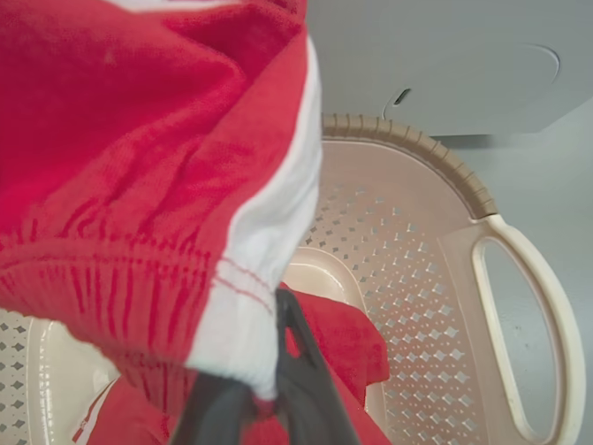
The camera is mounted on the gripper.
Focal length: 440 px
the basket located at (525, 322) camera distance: 13 in
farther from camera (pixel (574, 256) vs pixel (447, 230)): pixel (574, 256)
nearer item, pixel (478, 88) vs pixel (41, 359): pixel (41, 359)
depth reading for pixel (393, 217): 8 in
